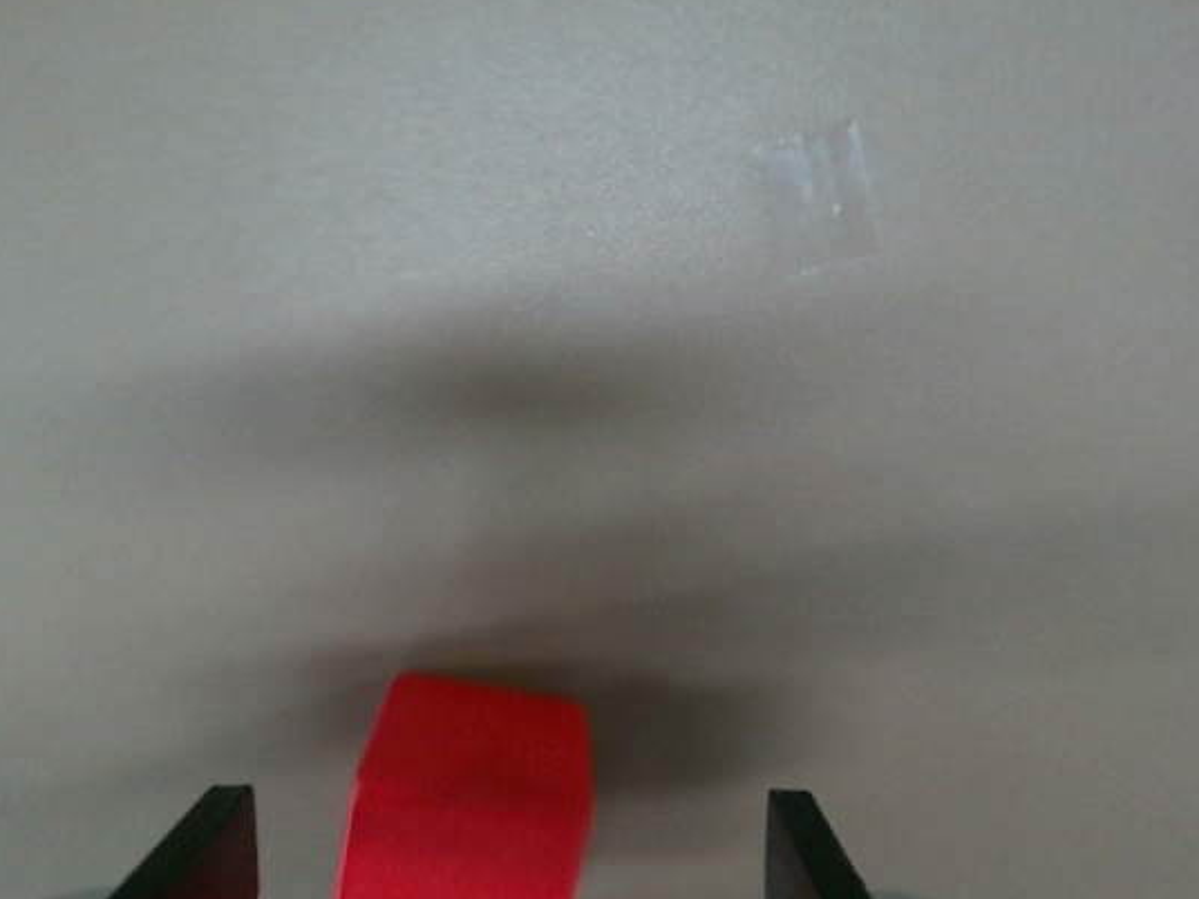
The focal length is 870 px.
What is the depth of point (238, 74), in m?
0.184
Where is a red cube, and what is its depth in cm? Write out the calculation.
Pixel: (461, 864)
Edge pixels: (344, 821), (582, 862)
Apparent span = √((582 − 344)² + (862 − 821)²) = 242 px
Real span ≈ 4.8 cm
Distance from the camera = focal length × real span / apparent span = 870 × 4.8 / 242 = 17.3 cm
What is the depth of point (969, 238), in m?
0.195
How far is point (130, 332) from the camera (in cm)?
19.5
